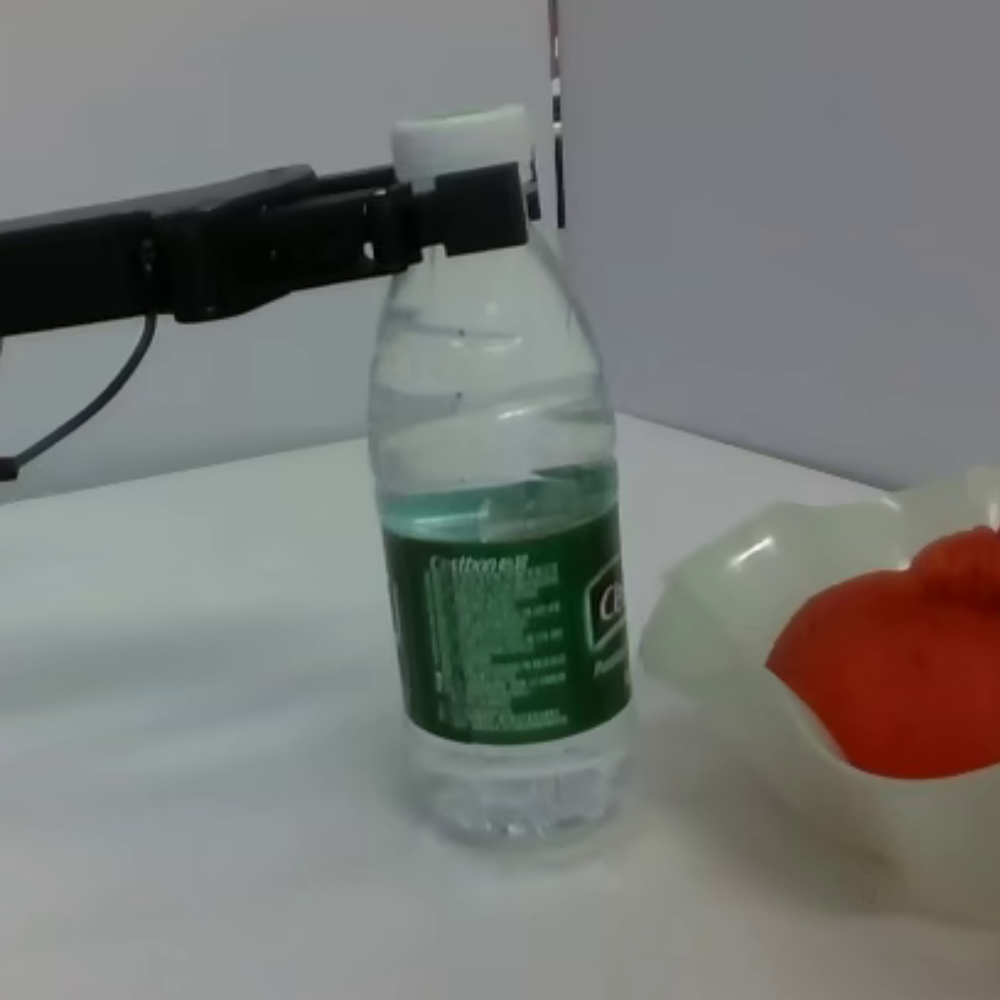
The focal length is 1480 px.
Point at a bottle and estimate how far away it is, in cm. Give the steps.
Location: (495, 431)
Endpoints: (480, 255), (518, 841)
Span in the image = √((518 − 480)² + (841 − 255)²) = 587 px
True span ≈ 14.7 cm
Distance = focal length × true span ÷ span in the image = 1480 × 14.7 ÷ 587 = 37.1 cm
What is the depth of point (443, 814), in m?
0.388
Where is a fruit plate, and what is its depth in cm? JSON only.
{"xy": [974, 846], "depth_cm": 32.2}
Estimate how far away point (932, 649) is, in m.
0.360
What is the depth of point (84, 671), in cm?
52.3
